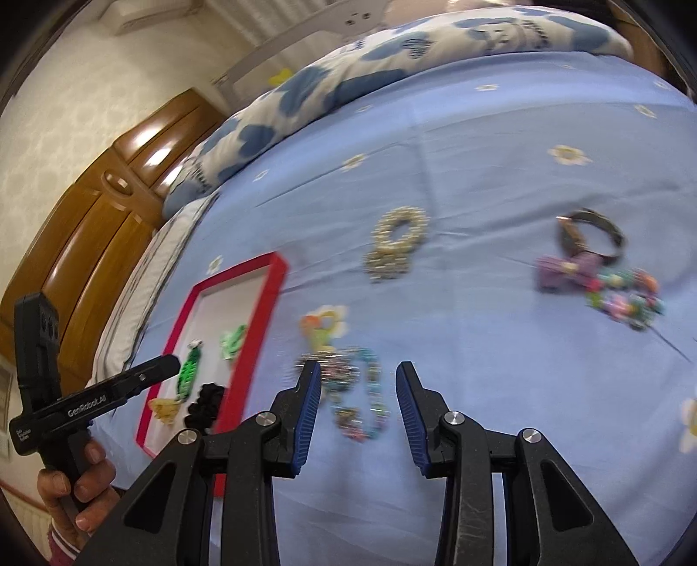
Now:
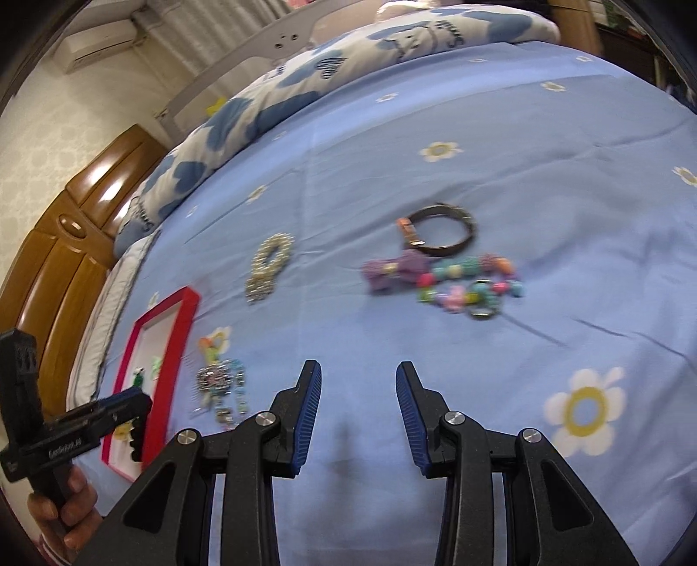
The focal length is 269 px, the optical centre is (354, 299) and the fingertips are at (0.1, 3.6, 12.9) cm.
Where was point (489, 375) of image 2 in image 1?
[646, 381]
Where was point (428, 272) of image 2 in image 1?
[596, 278]
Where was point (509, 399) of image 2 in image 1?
[658, 404]
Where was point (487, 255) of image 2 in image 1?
[639, 270]
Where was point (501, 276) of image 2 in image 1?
[647, 293]
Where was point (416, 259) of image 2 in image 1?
[593, 263]
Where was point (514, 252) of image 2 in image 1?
[654, 272]
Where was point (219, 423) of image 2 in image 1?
[339, 425]
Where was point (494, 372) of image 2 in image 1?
[649, 379]
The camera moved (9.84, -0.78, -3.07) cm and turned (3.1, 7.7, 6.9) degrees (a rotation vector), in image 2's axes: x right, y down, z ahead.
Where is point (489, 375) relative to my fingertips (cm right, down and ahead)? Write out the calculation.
Same point in image 1: (646, 381)
Lens distortion: too large to triangulate
Depth ≈ 13.4 cm
Right of the camera ≈ 7.7 cm
Down from the camera ≈ 4.3 cm
From the fingertips = (right, down, depth) - fingertips = (7.7, 4.3, 13.4) - (0.1, 3.6, 12.9) = (7.6, 0.7, 0.5) cm
If I closed now, would that point be between the fingertips? no
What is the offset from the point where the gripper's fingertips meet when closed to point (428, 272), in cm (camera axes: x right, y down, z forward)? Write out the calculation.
Same point in image 1: (596, 278)
Lens distortion: too large to triangulate
Depth ≈ 18.8 cm
Right of the camera ≈ 5.4 cm
Down from the camera ≈ -1.9 cm
From the fingertips = (right, down, depth) - fingertips = (5.4, -1.9, 18.8) - (0.1, 3.6, 12.9) = (5.3, -5.5, 5.9) cm
If I closed now, would that point be between the fingertips? no
